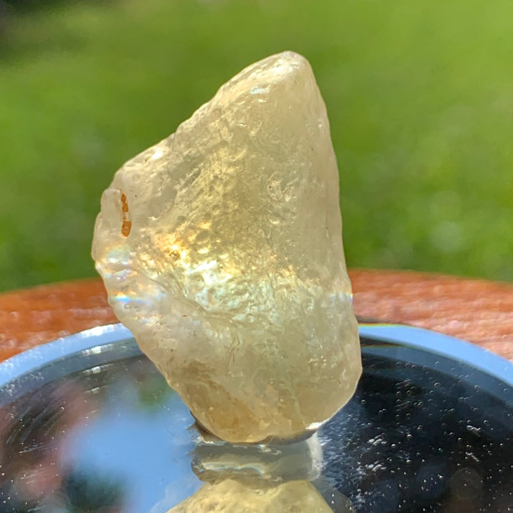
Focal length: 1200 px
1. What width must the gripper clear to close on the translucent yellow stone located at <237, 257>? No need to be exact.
Best guess: 0.02 meters.
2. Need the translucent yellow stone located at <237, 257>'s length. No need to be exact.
Roughly 0.03 meters at its longest.
